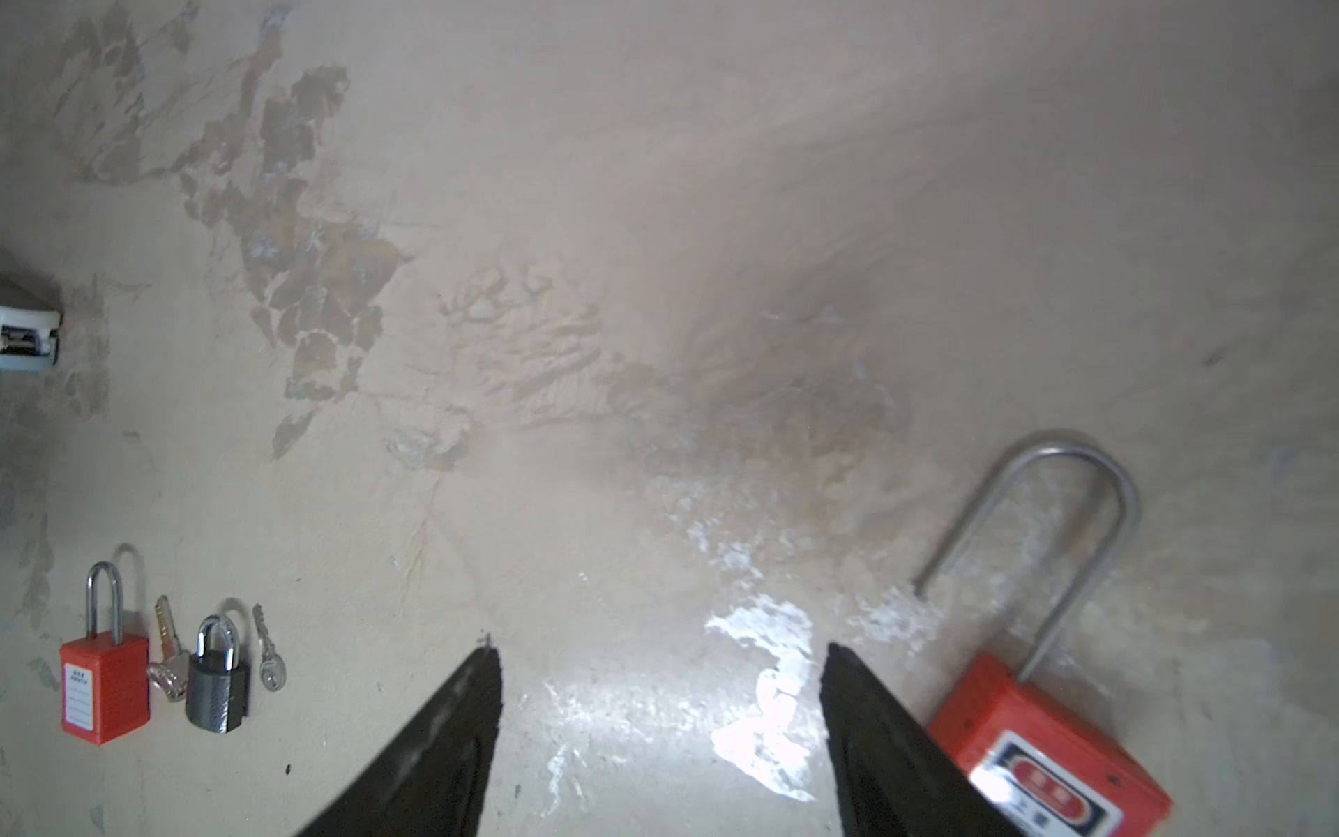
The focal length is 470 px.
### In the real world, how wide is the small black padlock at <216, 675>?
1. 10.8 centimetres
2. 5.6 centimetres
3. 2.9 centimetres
3

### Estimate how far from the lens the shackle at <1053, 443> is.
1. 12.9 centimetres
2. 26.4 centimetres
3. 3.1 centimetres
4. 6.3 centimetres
1

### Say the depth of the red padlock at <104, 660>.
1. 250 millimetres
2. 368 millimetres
1

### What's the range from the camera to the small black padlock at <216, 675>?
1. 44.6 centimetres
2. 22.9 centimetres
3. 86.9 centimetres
2

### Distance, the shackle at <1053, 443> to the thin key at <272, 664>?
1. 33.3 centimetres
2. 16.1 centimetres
1

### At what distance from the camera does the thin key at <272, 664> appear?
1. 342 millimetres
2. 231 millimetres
2

